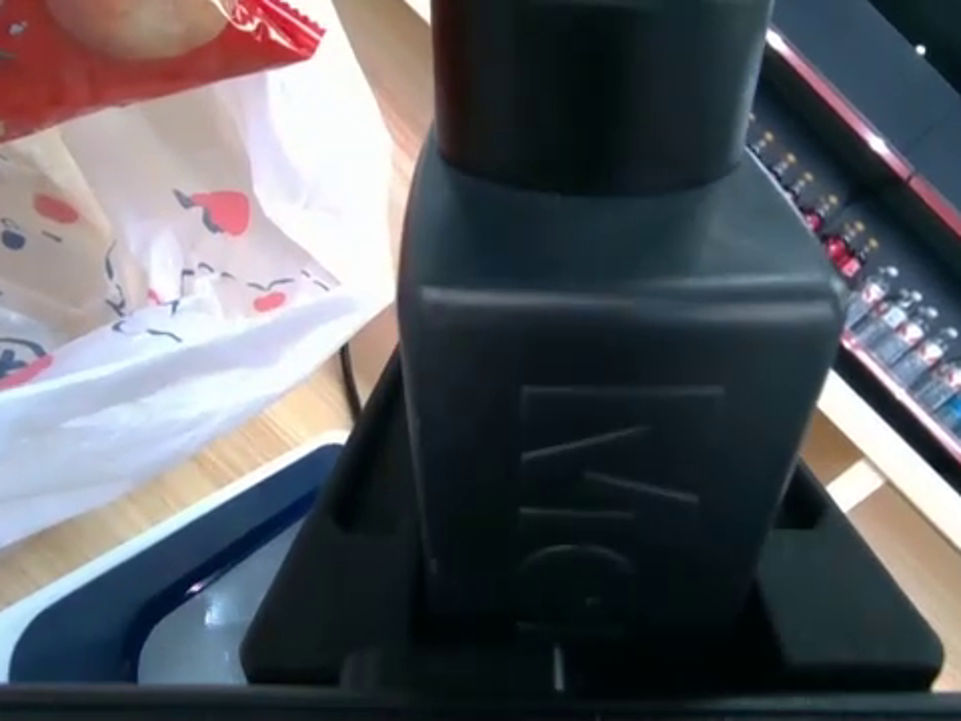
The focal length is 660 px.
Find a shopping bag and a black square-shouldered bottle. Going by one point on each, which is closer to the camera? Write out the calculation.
Shopping bag: at (133, 267), depth ≈ 21.7 cm
Black square-shouldered bottle: at (617, 297), depth ≈ 4.9 cm
Compare the depths: 4.9 < 21.7
Closer to the camera: black square-shouldered bottle
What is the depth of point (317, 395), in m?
0.305
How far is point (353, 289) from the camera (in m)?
0.189
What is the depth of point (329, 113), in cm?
20.9
